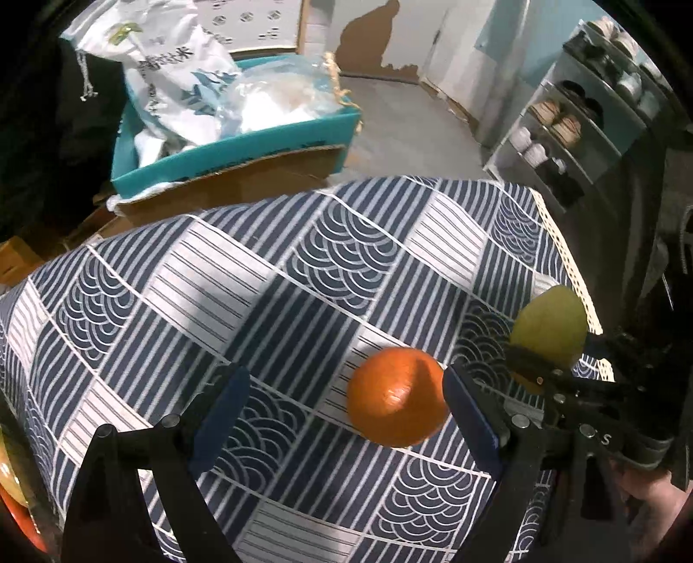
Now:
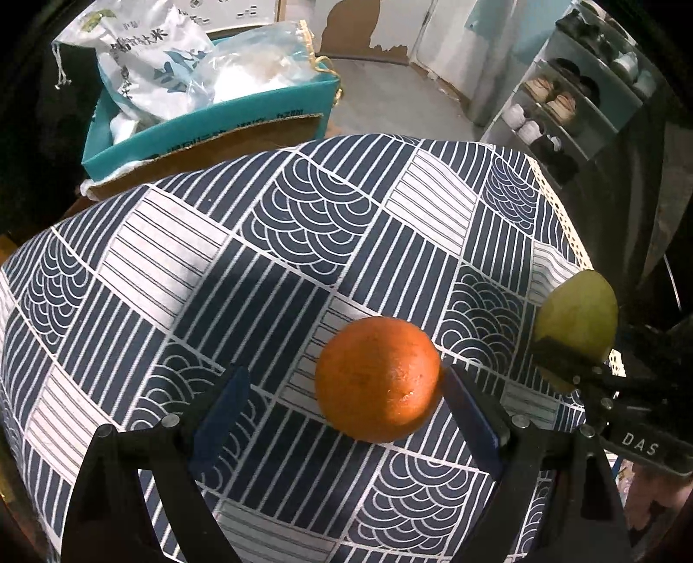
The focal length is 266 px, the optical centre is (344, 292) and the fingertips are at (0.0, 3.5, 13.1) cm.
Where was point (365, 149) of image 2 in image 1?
[390, 192]
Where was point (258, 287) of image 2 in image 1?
[301, 317]
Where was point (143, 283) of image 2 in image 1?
[191, 309]
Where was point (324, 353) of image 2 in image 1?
[355, 374]
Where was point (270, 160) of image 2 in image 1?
[309, 202]
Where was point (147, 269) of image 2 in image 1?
[196, 297]
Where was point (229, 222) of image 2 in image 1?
[274, 259]
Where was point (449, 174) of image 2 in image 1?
[462, 215]
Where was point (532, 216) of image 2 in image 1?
[534, 249]
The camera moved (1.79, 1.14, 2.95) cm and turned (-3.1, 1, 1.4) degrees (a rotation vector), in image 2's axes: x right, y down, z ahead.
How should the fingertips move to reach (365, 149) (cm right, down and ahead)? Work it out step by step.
In image 1: (390, 192)
Lens distortion: too large to triangulate
Depth ≈ 18.4 cm
Right of the camera ≈ 1.6 cm
Down from the camera ≈ -11.0 cm
Offset = (right, down, depth) - fingertips = (1.6, -11.0, 18.4) - (0.0, 3.5, 13.1) = (1.6, -14.5, 5.3) cm
Between the fingers? no
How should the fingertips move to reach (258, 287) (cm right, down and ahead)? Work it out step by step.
In image 1: (301, 317)
Lens distortion: small
With the camera's turn undone = (301, 317) rotated by (3.1, -1, -1.4) degrees = (297, 304)
Disparity in x = 297 - 258 = 39 px
Pixels from centre = 297 - 344 = -47 px
Depth = (focal length * move right - pixels from centre * move ahead) / disparity = (266 * 1.79 - (-47) * 2.95) / 39 = (476.14 - (-138.65)) / 39 = 614.79 / 39 = 15.8 cm
Right of the camera ≈ -5.3 cm
Down from the camera ≈ -0.3 cm
Offset = (right, down, depth) - fingertips = (-5.3, -0.3, 15.8) - (0.0, 3.5, 13.1) = (-5.3, -3.8, 2.7) cm
Between the fingers? no
